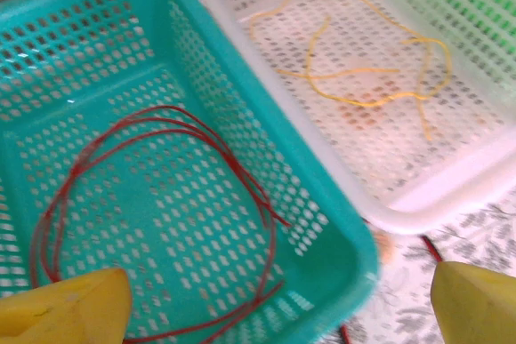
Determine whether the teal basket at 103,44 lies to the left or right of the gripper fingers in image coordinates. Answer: left
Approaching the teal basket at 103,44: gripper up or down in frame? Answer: up
